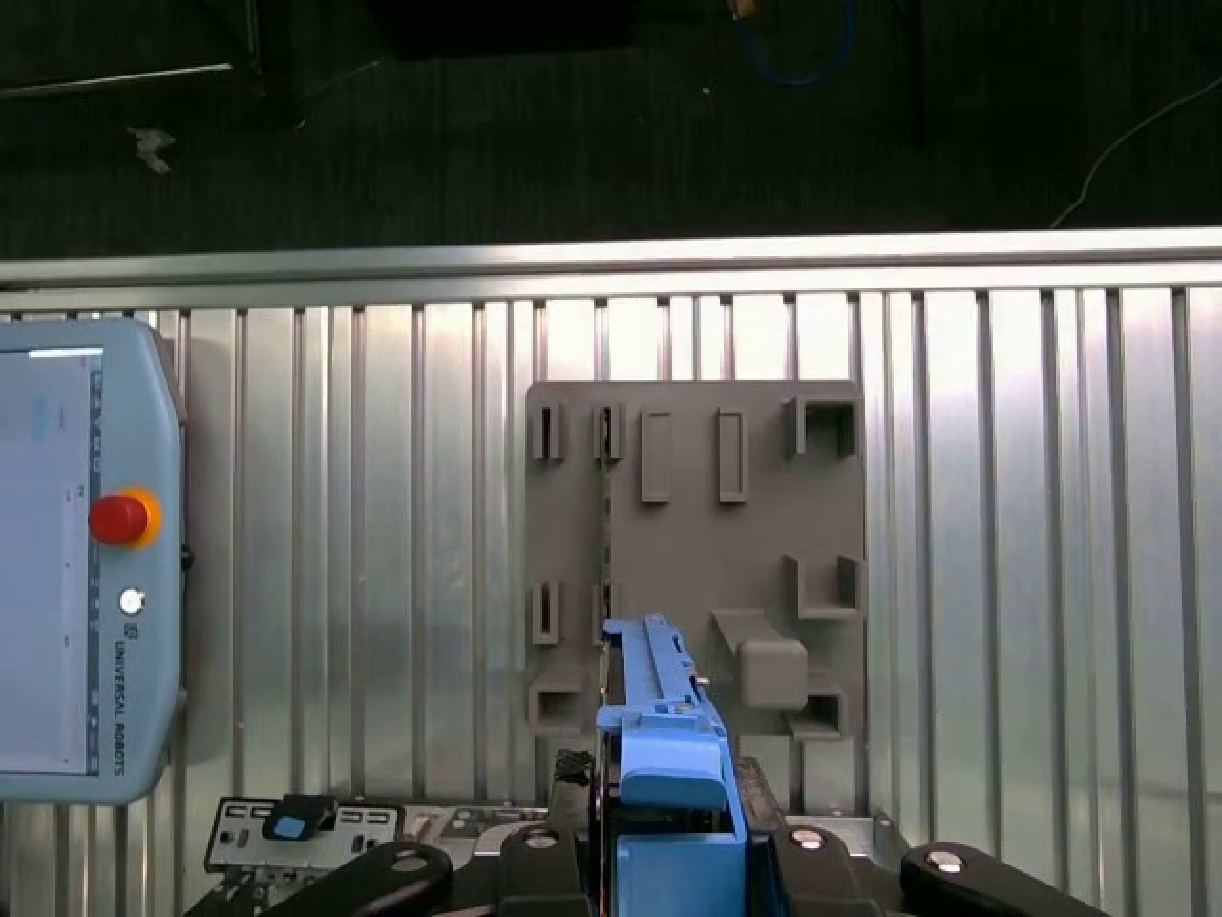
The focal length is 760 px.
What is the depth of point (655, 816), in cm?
12.6
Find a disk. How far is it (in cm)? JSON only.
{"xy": [659, 726], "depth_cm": 13.8}
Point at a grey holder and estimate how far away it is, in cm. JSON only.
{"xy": [697, 554], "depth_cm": 46.5}
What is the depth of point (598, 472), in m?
0.47
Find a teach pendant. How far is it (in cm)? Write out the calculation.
Pixel: (86, 554)
Endpoints: (94, 319), (94, 805)
Span in the image = 805 - 319 = 486 px
Real span ≈ 29.3 cm
Distance = focal length × real span / span in the image = 760 × 29.3 / 486 = 45.8 cm
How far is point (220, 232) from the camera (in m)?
1.36
